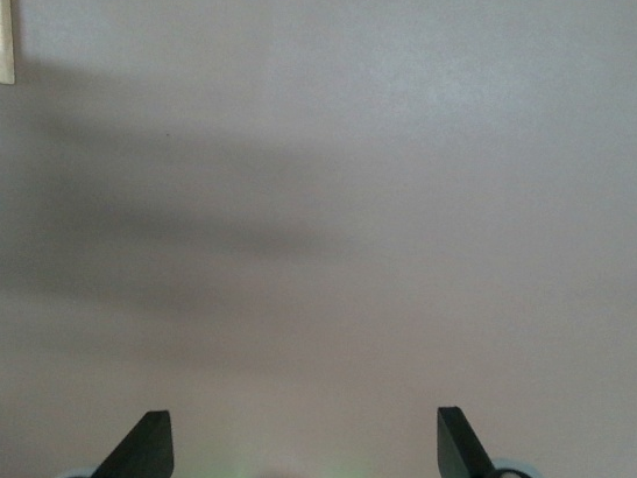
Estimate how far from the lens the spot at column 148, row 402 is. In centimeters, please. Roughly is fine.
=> Maybe 68 cm.
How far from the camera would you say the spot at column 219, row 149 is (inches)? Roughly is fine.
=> Its depth is about 22 in.
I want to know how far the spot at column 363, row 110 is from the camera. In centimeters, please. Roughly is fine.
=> 54 cm, roughly.
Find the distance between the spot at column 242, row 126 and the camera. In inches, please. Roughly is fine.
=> Approximately 22 in.
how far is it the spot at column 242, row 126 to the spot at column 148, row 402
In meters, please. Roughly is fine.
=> Estimated: 0.43 m.
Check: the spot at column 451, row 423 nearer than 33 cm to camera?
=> yes
